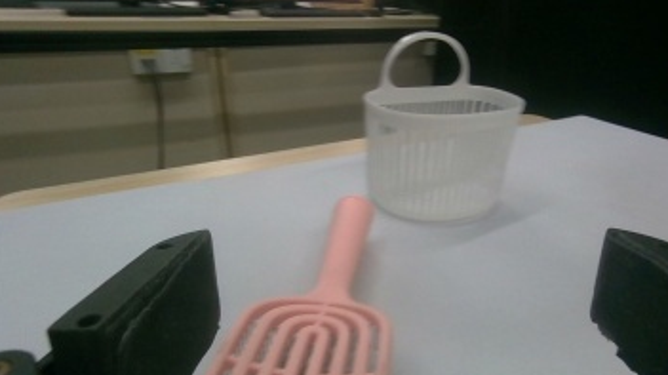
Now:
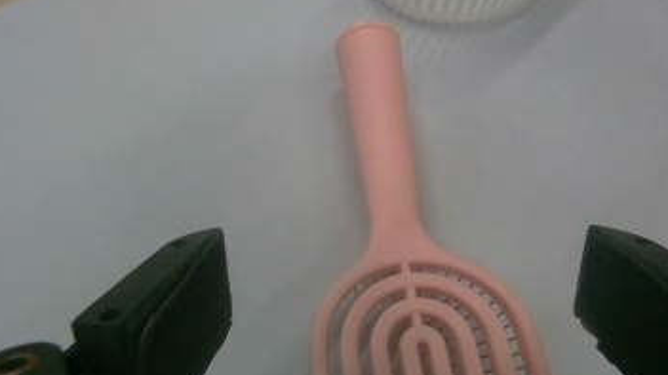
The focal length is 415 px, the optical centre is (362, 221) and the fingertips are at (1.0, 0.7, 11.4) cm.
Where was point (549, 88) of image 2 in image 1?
[482, 258]
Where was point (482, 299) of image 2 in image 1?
[366, 323]
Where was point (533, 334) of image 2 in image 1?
[389, 338]
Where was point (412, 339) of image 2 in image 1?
[308, 330]
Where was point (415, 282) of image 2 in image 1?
[328, 310]
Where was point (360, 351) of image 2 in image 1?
[270, 327]
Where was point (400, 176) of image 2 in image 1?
[345, 265]
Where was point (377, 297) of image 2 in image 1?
[296, 310]
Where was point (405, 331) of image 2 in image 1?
[306, 326]
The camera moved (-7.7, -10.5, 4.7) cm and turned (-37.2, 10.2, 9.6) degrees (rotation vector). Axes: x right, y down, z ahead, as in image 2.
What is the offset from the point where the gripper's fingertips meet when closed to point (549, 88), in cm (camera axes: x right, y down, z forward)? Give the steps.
In image 1: (482, 258)
Lens distortion: small
With the camera's turn undone = (482, 258) rotated by (37.2, -10.2, -9.6) degrees = (397, -53)
Disparity in x = 397 - 549 = -152 px
Pixels from centre = 397 - 362 = 35 px
Depth = (focal length × move right - pixels from centre × move ahead) / disparity = (415 × (-7.7) - 35 × 4.7) / (-152) = (-3195.5 - 164.5) / (-152) = -3360 / (-152) = 22.1 cm
Right of the camera = (x - centre x) × depth / focal length = (549 - 362) × 22.1 / 415 = 10.0 cm
Down from the camera = (y - centre y) × depth / focal length = (88 - 221) × 22.1 / 415 = -7.1 cm
Offset = (right, down, depth) - fingertips = (10.0, -7.1, 22.1) - (1.0, 0.7, 11.4) = (9.0, -7.8, 10.7) cm
Between the fingers? no
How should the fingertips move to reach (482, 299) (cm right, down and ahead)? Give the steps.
In image 1: (366, 323)
Lens distortion: small
With the camera's turn undone = (366, 323) rotated by (37.2, -10.2, -9.6) degrees = (281, 46)
Disparity in y = 46 - 299 = -253 px
Pixels from centre = 46 - 221 = -175 px
Depth = (focal length × move down - pixels from centre × move ahead) / disparity = (415 × (-10.5) - (-175) × 4.7) / (-253) = (-4357.5 - (-822.5)) / (-253) = -3535 / (-253) = 14.0 cm
Right of the camera = (x - centre x) × depth / focal length = (482 - 362) × 14.0 / 415 = 4.0 cm
Down from the camera = (y - centre y) × depth / focal length = (299 - 221) × 14.0 / 415 = 2.6 cm
Offset = (right, down, depth) - fingertips = (4.0, 2.6, 14.0) - (1.0, 0.7, 11.4) = (3.0, 1.9, 2.6) cm
Between the fingers? no
